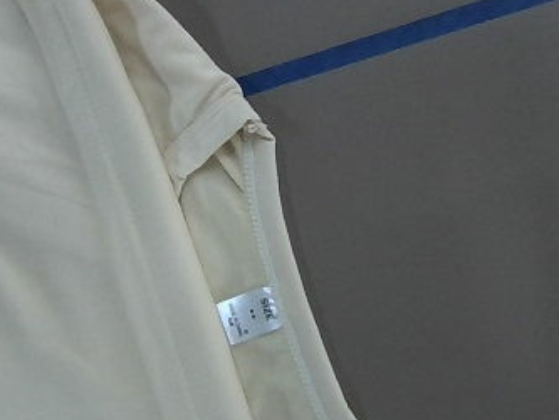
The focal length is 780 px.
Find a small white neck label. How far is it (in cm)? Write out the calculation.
Pixel: (250, 315)
Opposite edges: (224, 325), (277, 304)
Apparent size = √((277 - 224)² + (325 - 304)²) = 57 px
Physical size ≈ 2.7 cm
Distance from the camera = focal length × physical size / apparent size = 780 × 2.7 / 57 = 36.9 cm
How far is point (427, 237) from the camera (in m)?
0.35
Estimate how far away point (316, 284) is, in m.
0.36
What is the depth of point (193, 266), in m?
0.36
